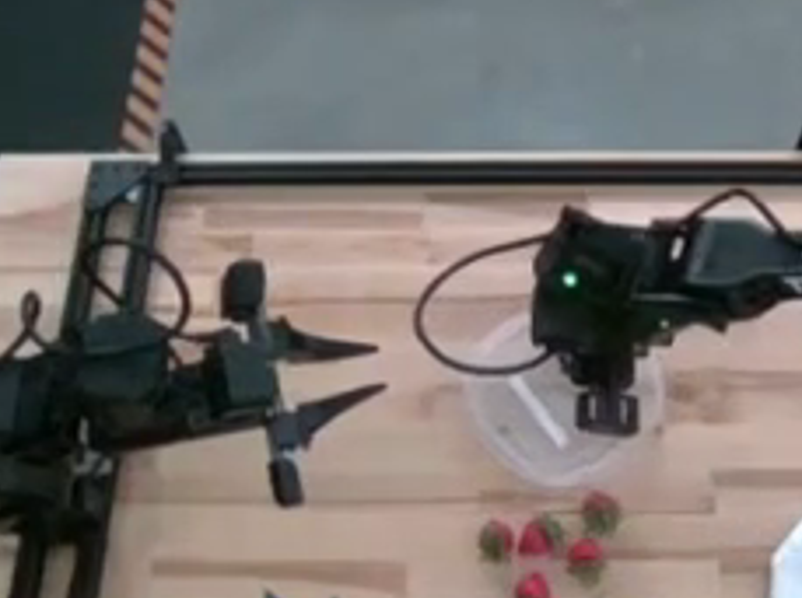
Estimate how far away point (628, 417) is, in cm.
95.7
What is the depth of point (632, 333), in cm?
92.4
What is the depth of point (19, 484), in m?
0.893
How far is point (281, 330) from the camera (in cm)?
84.4
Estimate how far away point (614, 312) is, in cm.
92.6
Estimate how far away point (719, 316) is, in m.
0.829
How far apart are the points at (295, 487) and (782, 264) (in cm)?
38.4
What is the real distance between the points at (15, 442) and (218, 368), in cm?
15.3
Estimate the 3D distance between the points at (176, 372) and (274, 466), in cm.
10.1
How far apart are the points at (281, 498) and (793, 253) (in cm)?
40.6
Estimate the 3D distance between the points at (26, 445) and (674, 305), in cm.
47.3
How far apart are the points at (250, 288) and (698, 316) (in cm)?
33.3
